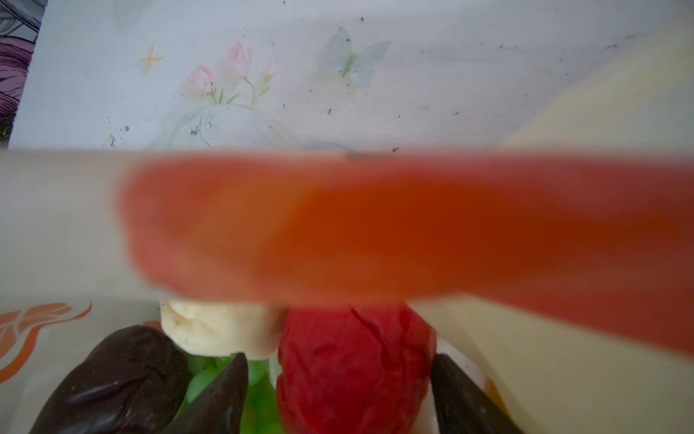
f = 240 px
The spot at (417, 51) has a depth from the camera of 151 mm.
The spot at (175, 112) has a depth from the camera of 206 mm.
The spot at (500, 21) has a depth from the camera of 138 mm.
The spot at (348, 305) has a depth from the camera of 87 mm.
